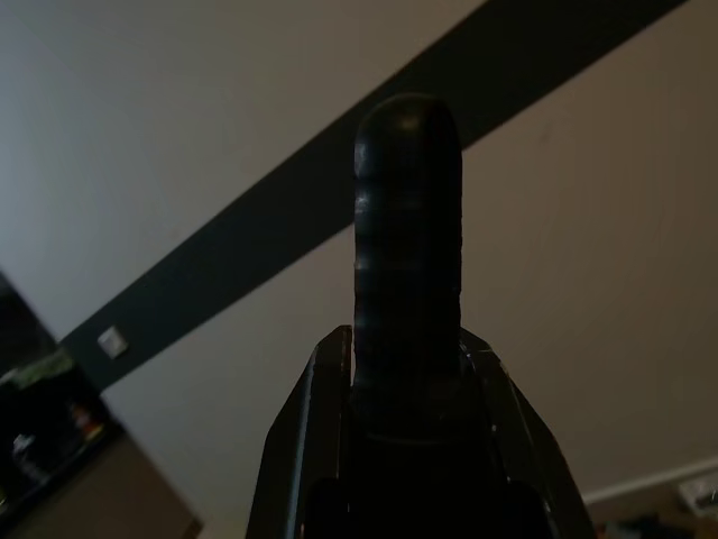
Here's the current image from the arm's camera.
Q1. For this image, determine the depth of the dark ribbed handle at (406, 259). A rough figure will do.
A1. ~7 centimetres

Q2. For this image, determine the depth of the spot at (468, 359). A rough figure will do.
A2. ~8 centimetres

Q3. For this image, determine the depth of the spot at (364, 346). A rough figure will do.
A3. ~8 centimetres

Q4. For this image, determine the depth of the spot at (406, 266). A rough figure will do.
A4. ~7 centimetres

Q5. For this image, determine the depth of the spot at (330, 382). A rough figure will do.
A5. ~8 centimetres

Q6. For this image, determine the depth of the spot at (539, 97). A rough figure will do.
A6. ~82 centimetres

